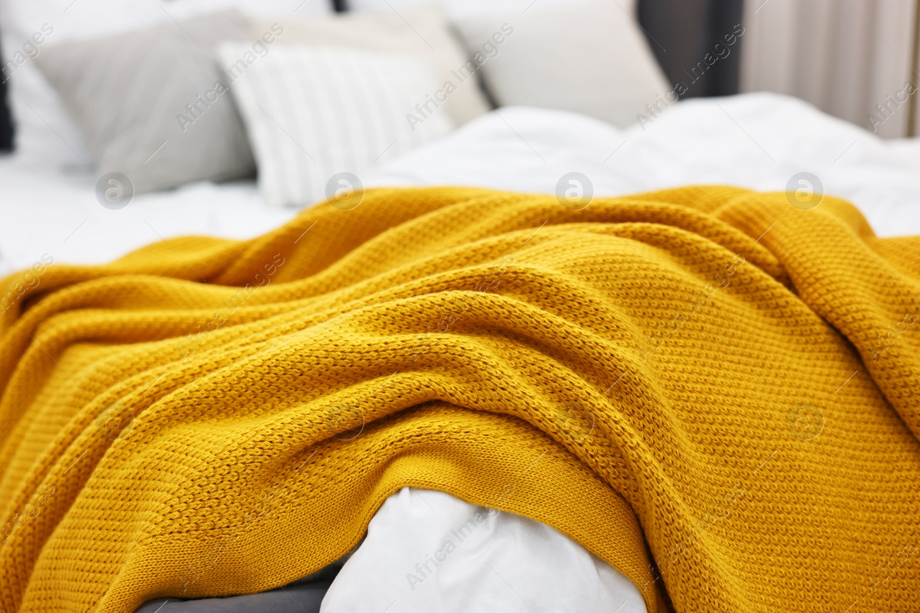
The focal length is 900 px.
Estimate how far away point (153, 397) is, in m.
1.161
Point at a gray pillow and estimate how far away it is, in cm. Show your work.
Position in the image: (154, 101)
Endpoints: (42, 50), (248, 145)
Span in pixels = √((248 − 42)² + (145 − 50)²) = 227 px
Actual span ≈ 47.1 cm
Depth = focal length × actual span / span in pixels = 900 × 47.1 / 227 = 186.7 cm
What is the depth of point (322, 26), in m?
2.048
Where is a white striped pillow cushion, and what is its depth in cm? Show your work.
Position in the image: (328, 112)
Endpoints: (243, 116), (441, 108)
Span in pixels = √((441 − 243)² + (116 − 108)²) = 198 px
Actual span ≈ 40.9 cm
Depth = focal length × actual span / span in pixels = 900 × 40.9 / 198 = 185.9 cm
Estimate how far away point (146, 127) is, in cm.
184.1
